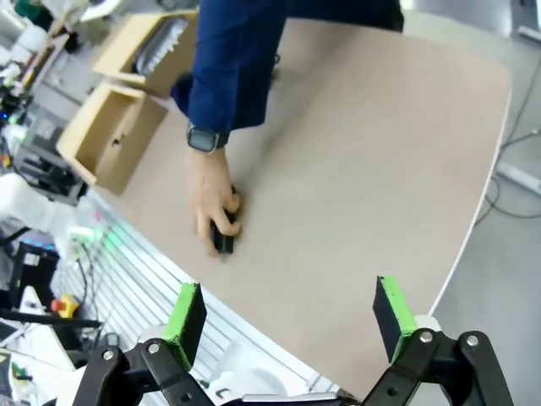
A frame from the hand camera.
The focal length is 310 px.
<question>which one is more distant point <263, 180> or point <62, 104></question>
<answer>Point <62, 104></answer>
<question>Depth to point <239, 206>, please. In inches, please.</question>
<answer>21.1 inches</answer>
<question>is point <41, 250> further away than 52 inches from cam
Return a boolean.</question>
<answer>True</answer>
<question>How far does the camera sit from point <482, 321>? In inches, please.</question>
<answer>39.2 inches</answer>
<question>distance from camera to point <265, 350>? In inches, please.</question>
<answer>22.6 inches</answer>
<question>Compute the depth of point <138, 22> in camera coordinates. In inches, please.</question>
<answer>31.1 inches</answer>
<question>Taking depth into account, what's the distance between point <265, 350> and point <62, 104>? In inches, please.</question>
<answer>150.8 inches</answer>
